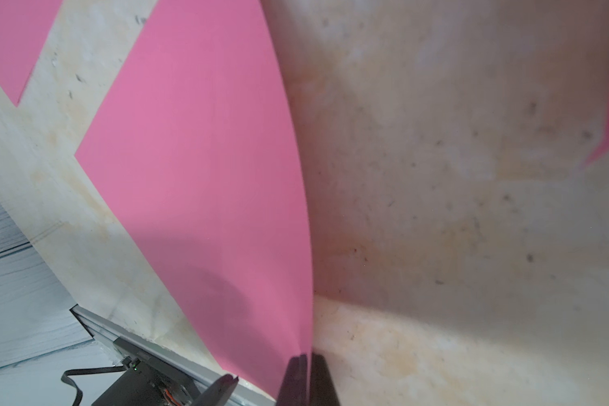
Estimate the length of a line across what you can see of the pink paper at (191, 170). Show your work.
True size ≈ 21.3 cm
Edges: (153, 11), (242, 376)
Size in pixels = √((242 - 153)² + (376 - 11)²) = 376 px
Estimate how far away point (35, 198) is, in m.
0.28
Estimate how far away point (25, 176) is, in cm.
26.1
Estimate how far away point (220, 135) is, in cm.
9.6
